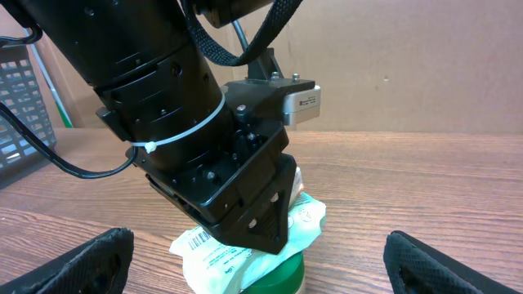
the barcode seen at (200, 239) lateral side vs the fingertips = left
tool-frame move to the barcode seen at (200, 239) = left 39 mm, down 58 mm, forward 62 mm
